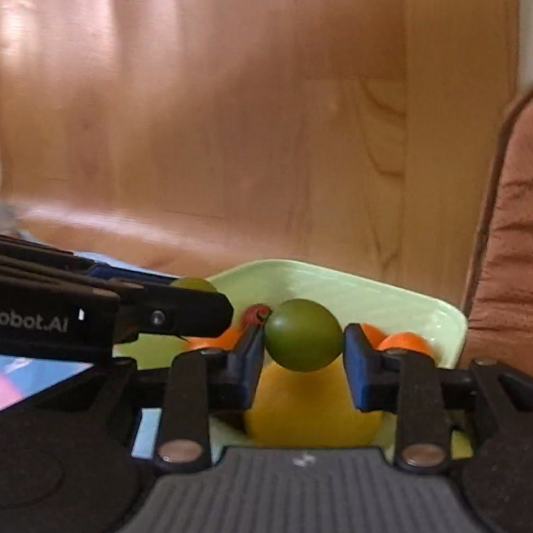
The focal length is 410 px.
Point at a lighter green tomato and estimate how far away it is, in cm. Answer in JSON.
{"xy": [305, 335], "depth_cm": 13.8}
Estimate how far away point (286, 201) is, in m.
0.40
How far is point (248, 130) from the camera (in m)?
0.39
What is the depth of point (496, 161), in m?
0.31
